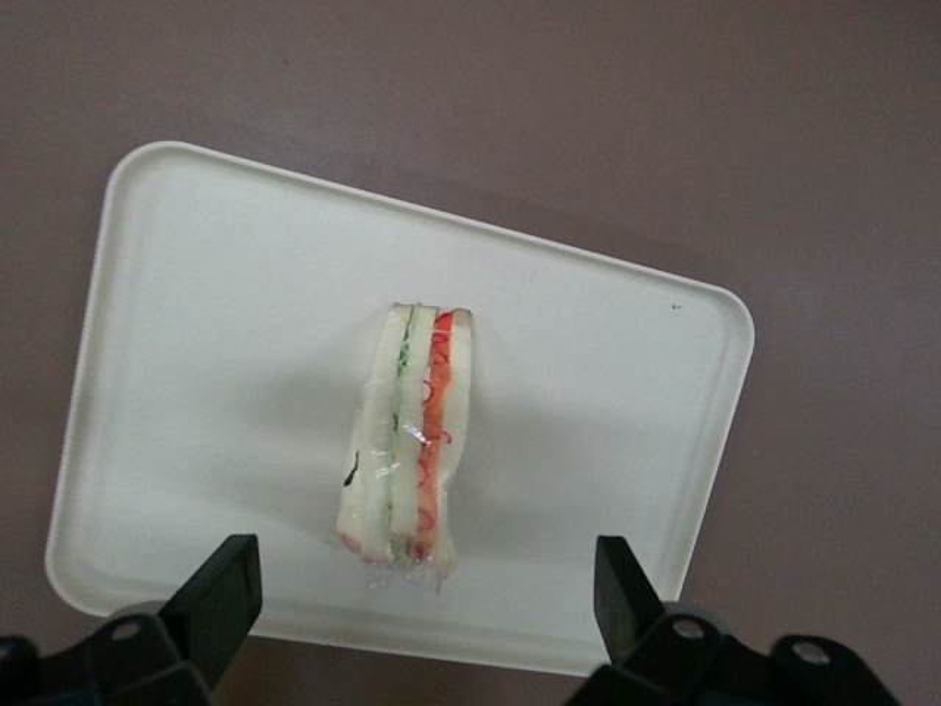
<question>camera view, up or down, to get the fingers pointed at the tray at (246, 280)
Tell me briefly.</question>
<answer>It has to go up to point at the tray at (246, 280).</answer>
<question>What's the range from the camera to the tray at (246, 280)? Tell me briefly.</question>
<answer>Estimated at 0.313 m.</answer>
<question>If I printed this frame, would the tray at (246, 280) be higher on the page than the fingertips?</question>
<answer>Yes.</answer>
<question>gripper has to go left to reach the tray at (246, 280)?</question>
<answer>Yes.</answer>
